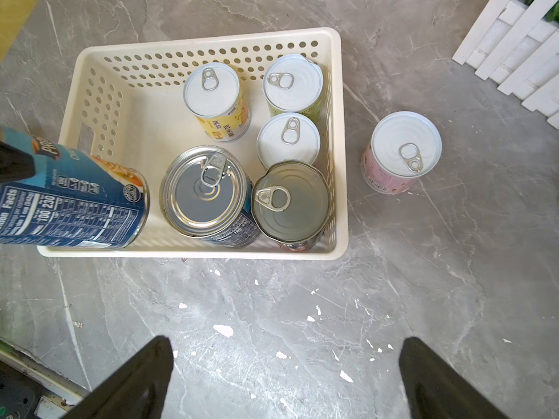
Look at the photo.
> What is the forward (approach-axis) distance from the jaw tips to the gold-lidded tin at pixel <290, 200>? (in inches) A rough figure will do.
Approximately 6 in.
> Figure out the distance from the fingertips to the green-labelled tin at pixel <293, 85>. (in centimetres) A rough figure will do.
29 cm from the fingertips.
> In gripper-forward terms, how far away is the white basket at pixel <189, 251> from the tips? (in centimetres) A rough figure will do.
Something like 15 cm.
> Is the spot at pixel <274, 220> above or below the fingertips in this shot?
In the shot, the spot at pixel <274, 220> is above the fingertips.
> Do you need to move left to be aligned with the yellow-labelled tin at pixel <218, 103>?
Yep.
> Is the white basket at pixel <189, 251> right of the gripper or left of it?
The answer is left.
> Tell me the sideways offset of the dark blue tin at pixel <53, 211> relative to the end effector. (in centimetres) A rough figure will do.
My estimate is 17 cm left.
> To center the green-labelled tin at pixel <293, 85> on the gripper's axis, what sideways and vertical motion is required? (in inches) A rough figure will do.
It's 1 in right and 3 in up.
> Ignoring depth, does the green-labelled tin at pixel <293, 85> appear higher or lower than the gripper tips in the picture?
The green-labelled tin at pixel <293, 85> is higher in the picture.
